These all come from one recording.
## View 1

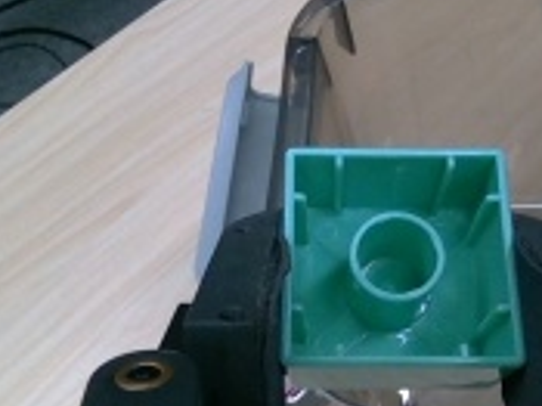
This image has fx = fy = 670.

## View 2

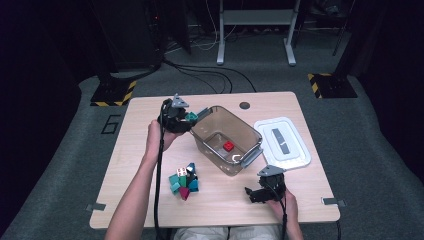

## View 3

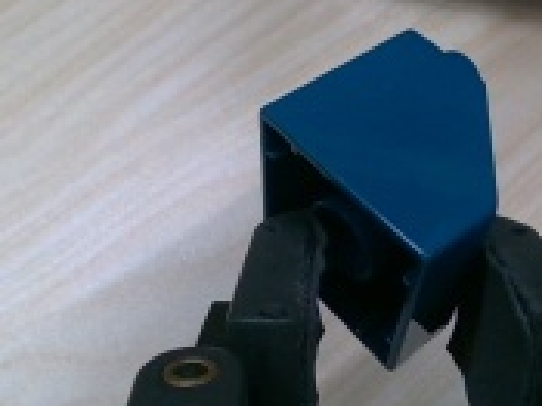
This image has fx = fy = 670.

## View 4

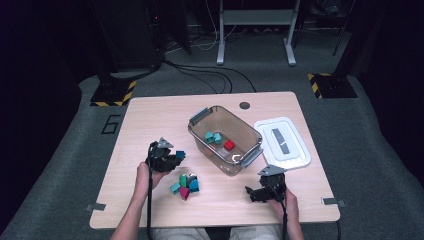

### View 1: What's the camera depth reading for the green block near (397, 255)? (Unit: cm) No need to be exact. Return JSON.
{"answer_cm": 11}

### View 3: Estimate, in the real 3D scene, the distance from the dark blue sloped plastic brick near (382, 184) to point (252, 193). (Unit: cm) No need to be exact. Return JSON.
{"answer_cm": 8}

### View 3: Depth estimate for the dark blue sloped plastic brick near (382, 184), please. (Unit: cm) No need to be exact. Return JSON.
{"answer_cm": 9}

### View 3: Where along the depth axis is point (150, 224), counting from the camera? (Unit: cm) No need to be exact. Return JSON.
{"answer_cm": 17}

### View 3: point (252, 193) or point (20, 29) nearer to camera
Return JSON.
{"answer": "point (252, 193)"}

